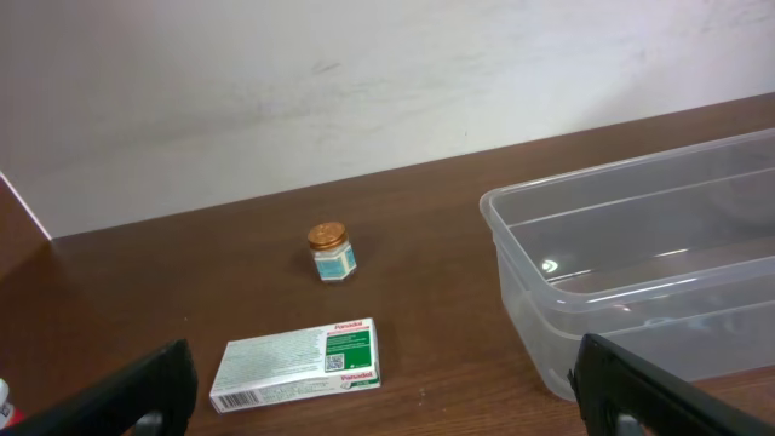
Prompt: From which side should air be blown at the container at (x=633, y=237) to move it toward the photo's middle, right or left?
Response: right

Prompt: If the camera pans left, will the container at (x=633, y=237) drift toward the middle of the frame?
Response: no

